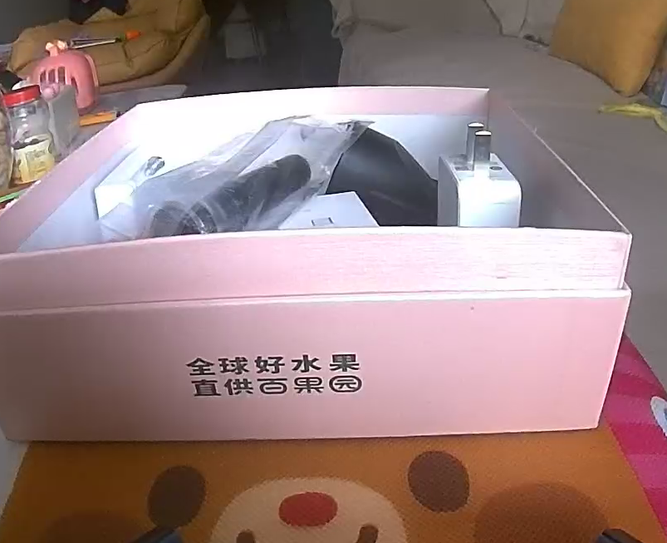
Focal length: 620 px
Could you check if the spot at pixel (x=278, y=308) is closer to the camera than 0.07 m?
No.
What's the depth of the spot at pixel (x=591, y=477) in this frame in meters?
0.16 m.
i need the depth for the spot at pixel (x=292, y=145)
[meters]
0.28 m.
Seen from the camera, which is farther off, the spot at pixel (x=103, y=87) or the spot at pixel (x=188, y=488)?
The spot at pixel (x=103, y=87).
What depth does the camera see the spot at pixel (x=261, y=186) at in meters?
0.26 m.
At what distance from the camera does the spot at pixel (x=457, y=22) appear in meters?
1.93 m.
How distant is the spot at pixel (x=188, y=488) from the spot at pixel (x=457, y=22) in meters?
2.03 m.
